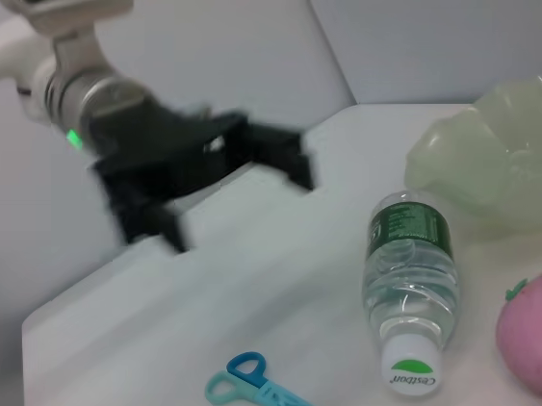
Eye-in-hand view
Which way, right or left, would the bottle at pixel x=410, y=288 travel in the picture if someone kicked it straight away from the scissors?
right
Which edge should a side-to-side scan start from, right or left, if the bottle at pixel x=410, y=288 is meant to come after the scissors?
left
